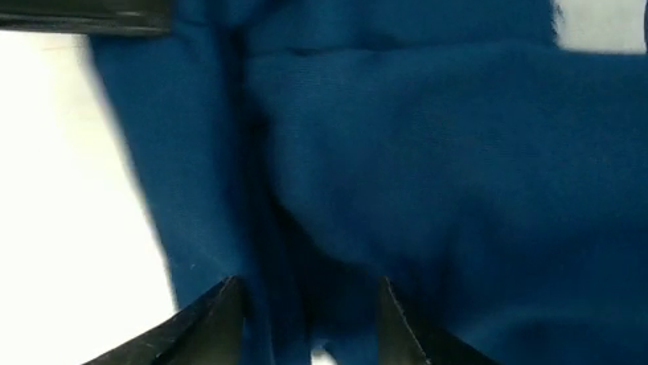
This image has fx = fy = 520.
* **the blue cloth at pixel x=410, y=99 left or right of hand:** Right
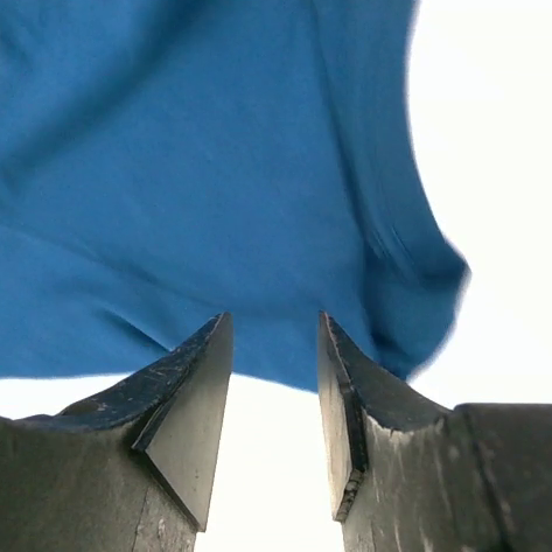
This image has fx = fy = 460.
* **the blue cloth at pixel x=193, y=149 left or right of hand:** Left
